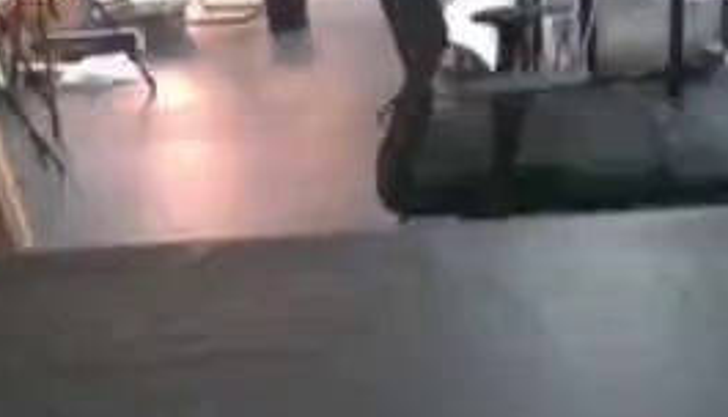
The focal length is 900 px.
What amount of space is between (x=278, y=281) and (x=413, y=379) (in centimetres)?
14.6

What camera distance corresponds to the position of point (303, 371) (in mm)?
457

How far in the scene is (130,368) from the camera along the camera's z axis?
47.9 centimetres

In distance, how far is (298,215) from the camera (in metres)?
2.818

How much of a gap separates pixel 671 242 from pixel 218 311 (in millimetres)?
274

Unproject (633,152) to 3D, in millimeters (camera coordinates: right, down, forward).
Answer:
(496, -102, 1677)

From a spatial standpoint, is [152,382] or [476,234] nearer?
[152,382]

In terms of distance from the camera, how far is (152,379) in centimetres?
46.8

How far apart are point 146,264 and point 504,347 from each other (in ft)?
0.870

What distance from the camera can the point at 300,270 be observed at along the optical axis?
1.858ft

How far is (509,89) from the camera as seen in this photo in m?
1.481

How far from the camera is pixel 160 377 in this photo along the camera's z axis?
1.541 feet

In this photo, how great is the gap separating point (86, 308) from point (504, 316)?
0.258m

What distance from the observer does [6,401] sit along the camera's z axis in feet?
1.524

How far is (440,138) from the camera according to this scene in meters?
1.636

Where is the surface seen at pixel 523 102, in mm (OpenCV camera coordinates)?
(267, -177, 1529)

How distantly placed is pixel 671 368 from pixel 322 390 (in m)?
0.166

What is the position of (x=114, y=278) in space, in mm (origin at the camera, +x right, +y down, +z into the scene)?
(-166, 47, 587)

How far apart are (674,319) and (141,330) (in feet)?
0.967
